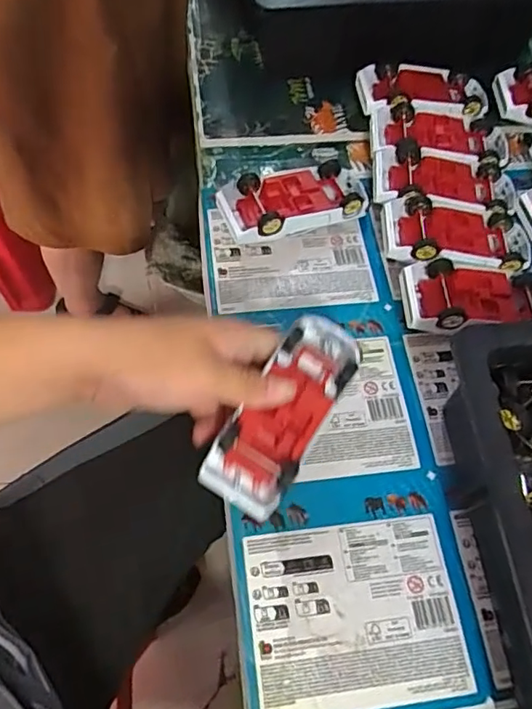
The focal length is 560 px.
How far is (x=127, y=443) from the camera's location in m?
0.529

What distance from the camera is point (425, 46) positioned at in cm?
57.1

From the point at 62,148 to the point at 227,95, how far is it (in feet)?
0.622

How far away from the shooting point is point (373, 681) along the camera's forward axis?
1.135 ft

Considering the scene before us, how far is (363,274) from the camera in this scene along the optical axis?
0.476 metres

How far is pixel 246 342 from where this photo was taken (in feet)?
1.172

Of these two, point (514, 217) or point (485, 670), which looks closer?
point (485, 670)

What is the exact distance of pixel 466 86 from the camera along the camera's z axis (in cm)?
57.0

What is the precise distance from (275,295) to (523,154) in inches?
11.91

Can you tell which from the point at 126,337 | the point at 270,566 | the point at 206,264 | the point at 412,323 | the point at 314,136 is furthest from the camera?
the point at 314,136

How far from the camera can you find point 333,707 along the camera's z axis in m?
0.339

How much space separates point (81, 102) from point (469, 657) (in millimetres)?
570

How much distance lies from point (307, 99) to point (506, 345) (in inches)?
14.02

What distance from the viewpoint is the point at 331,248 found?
49.1cm

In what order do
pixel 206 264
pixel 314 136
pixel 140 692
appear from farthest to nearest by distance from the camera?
pixel 140 692
pixel 314 136
pixel 206 264

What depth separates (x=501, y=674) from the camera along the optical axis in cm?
35.1

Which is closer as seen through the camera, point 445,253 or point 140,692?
point 445,253

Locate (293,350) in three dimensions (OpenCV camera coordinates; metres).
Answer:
(0.018, -0.003, 0.374)

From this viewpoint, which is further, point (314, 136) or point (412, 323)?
point (314, 136)

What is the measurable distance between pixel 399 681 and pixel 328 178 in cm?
39.0

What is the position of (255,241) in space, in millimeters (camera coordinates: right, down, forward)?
(-9, -93, 461)

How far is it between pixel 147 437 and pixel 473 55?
0.516 m

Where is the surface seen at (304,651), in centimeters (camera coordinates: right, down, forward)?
(2.4, 18.6, 35.1)
